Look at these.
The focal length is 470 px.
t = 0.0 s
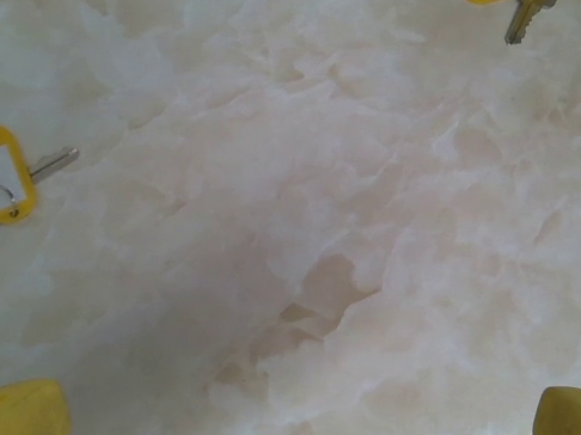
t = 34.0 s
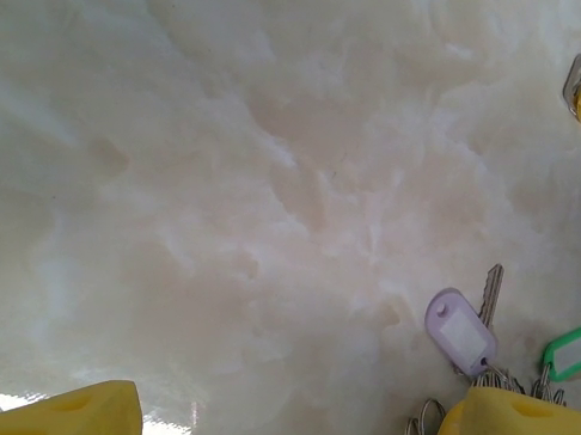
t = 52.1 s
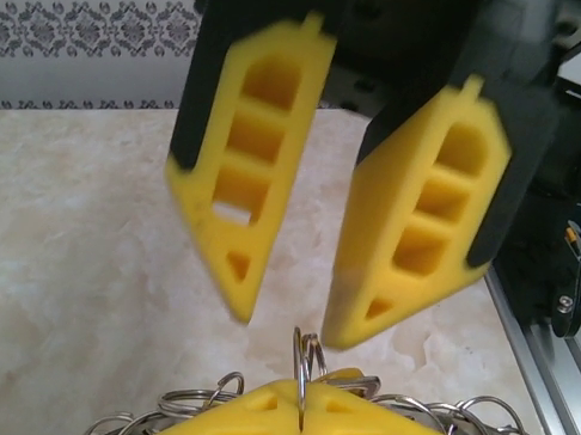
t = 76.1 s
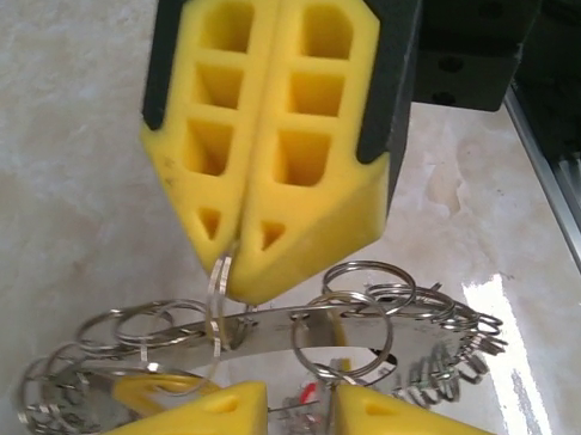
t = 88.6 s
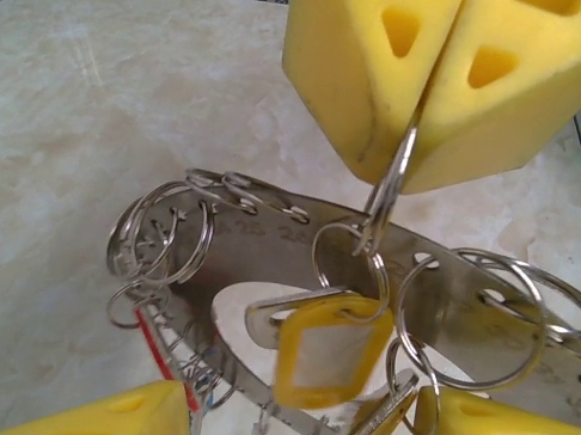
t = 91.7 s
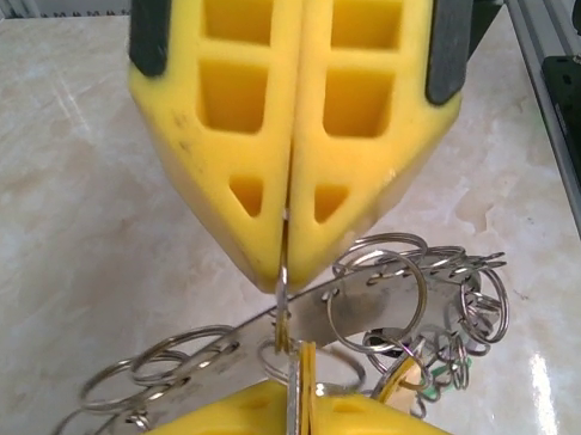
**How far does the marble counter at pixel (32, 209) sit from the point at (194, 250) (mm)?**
167

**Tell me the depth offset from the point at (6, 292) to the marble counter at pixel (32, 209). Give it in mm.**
60

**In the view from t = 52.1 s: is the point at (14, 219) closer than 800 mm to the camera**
yes

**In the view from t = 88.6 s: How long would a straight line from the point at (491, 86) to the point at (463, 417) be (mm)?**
51

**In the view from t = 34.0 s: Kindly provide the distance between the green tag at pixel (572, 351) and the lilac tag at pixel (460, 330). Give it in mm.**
88

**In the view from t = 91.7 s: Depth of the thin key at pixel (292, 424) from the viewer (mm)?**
68

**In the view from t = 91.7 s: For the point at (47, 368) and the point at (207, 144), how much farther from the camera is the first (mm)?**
245

